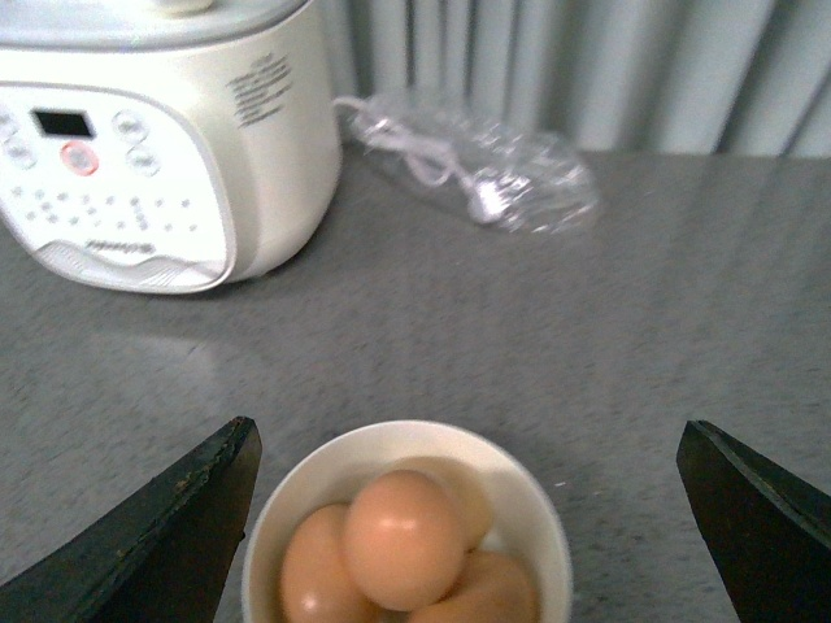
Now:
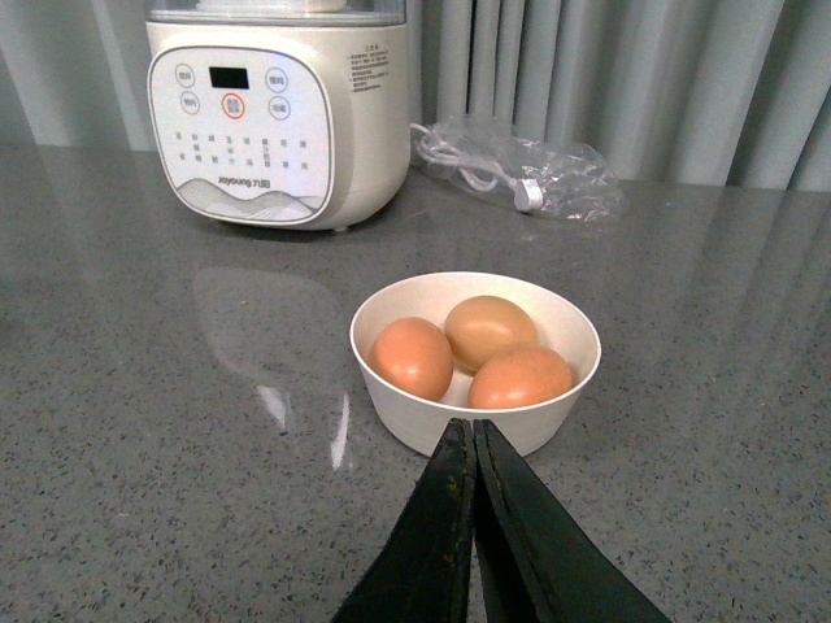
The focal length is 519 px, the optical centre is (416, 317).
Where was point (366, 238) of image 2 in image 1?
[290, 285]
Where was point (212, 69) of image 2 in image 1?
[37, 114]
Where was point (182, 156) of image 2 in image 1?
[29, 216]
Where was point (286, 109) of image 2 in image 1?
[152, 163]
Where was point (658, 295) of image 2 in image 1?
[639, 362]
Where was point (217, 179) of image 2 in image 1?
[83, 244]
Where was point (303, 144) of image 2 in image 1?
[185, 204]
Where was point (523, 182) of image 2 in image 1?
[480, 187]
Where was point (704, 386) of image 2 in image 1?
[693, 531]
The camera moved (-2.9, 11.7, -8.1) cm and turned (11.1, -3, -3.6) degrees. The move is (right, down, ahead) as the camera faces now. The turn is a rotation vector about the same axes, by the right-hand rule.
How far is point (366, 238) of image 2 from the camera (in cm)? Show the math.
In image 1: (290, 285)
Lens distortion: small
Corrected for the turn = (290, 285) rotated by (-11.1, 3, 3.6) degrees = (317, 379)
Parallax in y = 379 - 238 = 141 px
Pixels from centre = 379 - 317 = 62 px
Depth = (focal length · move down - pixels from centre · move ahead) / parallax = (519 · 11.7 - 62 · (-8.1)) / 141 = (6072.3 - (-502.2)) / 141 = 6574.5 / 141 = 46.6 cm
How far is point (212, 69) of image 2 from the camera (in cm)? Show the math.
In image 1: (37, 114)
Lens distortion: small
Corrected for the turn = (37, 114) rotated by (-11.1, 3, 3.6) degrees = (106, 208)
Parallax in y = 208 - 69 = 139 px
Pixels from centre = 208 - 317 = -109 px
Depth = (focal length · move down - pixels from centre · move ahead) / parallax = (519 · 11.7 - (-109) · (-8.1)) / 139 = (6072.3 - 882.9) / 139 = 5189.4 / 139 = 37.3 cm
